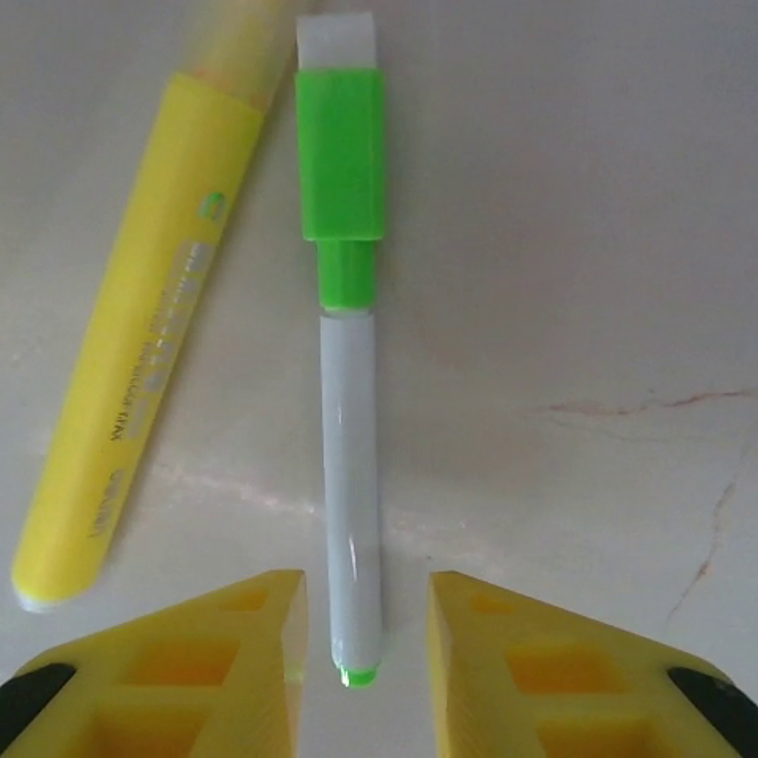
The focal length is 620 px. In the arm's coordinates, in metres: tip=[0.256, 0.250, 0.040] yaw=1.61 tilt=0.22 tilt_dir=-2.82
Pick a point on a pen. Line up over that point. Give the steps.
Pen: at (215, 101)
Going straight down, the gripper lands at: (374, 525)
Gap right in the picture ≈ -0.022 m
Gap up in the picture ≈ 0.072 m
Picture right, in the arm's axes = (cos(yaw), sin(yaw)) = (cos(1.61), sin(1.61)) = (-0.039, 0.999)
Picture up, in the arm's axes = (-sin(yaw), cos(yaw)) = (-0.999, -0.039)
Move = gap right · picture right + gap up · picture up = -0.022 · (-0.039, 0.999) + 0.072 · (-0.999, -0.039) = (-0.071, -0.025) m
Goal = tip + move = (0.256, 0.250) + (-0.071, -0.025) = (0.185, 0.225) m
Distance to move = √((-0.071)² + (-0.025)²) = 0.075 m
Already lined up (within 0.02 m)? 0.075 ≥ 0.02, so no
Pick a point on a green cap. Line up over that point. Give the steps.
Green cap: at (341, 161)
Going straight down, the gripper lands at: (374, 525)
Gap right in the picture ≈ -0.004 m
Gap up in the picture ≈ 0.064 m
Picture right, in the arm's axes = (cos(yaw), sin(yaw)) = (cos(1.61), sin(1.61)) = (-0.039, 0.999)
Picture up, in the arm's axes = (-sin(yaw), cos(yaw)) = (-0.999, -0.039)
Move = gap right · picture right + gap up · picture up = -0.004 · (-0.039, 0.999) + 0.064 · (-0.999, -0.039) = (-0.064, -0.006) m
Goal = tip + move = (0.256, 0.250) + (-0.064, -0.006) = (0.192, 0.244) m
Distance to move = √((-0.064)² + (-0.006)²) = 0.064 m
Already lined up (within 0.02 m)? 0.064 ≥ 0.02, so no
